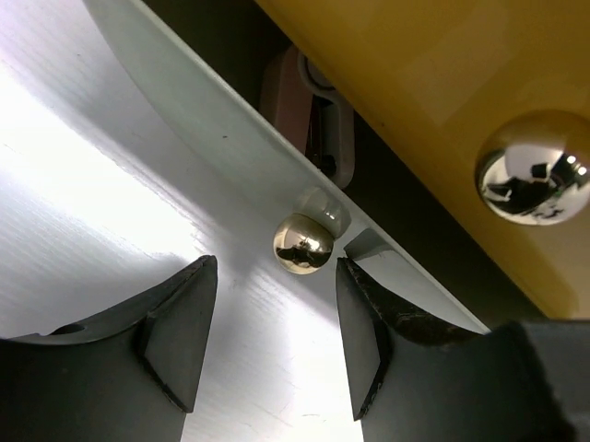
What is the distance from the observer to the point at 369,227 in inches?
4.69

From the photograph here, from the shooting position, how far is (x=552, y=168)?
0.07 metres

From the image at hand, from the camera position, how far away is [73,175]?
157 mm

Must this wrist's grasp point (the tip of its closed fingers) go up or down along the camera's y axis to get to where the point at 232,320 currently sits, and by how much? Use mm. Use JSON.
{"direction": "down", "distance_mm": 33}

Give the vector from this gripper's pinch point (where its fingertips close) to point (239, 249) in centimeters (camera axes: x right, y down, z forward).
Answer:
(-2.0, -0.4, 3.9)

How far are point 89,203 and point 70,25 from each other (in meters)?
0.08

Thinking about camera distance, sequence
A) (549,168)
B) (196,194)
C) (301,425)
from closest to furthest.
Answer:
(549,168)
(196,194)
(301,425)

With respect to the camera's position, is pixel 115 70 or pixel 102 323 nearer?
pixel 102 323

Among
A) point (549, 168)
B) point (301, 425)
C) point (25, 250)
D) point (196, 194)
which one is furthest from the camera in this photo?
point (301, 425)

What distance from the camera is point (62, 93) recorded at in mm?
155

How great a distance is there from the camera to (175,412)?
0.10m

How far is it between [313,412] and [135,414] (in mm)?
156

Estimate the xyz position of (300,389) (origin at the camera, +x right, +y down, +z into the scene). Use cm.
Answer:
(0.7, 9.3, 20.3)

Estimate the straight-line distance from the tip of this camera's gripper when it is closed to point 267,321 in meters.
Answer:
0.06

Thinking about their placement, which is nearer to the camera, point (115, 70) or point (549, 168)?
point (549, 168)

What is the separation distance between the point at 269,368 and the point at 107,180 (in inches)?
4.94

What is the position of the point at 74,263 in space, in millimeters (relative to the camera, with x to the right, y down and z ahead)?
(-93, 17, 156)

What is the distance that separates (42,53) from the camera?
0.499ft

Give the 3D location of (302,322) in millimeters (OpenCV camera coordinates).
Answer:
(8, 55, 204)

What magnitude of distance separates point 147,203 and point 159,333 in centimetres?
9.9

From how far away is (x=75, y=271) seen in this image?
0.514ft

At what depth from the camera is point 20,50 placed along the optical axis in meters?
0.15

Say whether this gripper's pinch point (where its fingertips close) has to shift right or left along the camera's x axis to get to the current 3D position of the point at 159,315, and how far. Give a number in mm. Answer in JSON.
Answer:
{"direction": "left", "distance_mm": 25}

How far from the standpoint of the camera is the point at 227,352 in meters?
0.18

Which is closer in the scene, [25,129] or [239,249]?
[25,129]

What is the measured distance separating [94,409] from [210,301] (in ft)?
0.25
